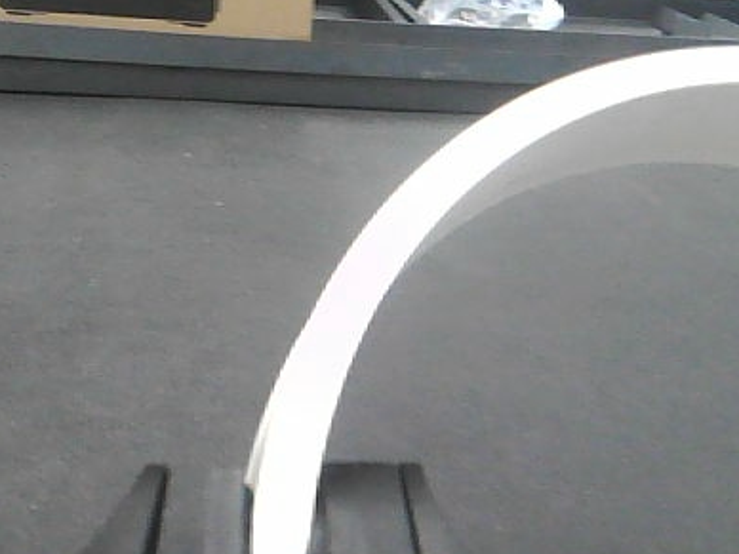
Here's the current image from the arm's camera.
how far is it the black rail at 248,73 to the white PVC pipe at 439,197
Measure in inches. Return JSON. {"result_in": 37.3}
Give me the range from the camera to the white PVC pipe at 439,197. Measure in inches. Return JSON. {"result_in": 5.2}
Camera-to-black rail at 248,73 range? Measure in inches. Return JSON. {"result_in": 41.1}
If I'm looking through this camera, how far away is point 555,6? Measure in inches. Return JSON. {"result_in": 72.2}
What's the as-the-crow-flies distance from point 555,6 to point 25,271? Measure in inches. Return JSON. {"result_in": 55.3}
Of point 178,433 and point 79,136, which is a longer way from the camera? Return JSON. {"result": "point 79,136"}
